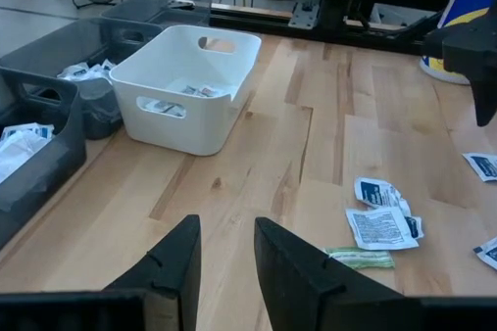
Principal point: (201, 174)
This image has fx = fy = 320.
hey, could you tell me where the white packet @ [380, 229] is compared to the gripper's fingertips? i'd like x, y, z in mm, with the camera's axes being x right, y up, z backward. (155, -32, -182)
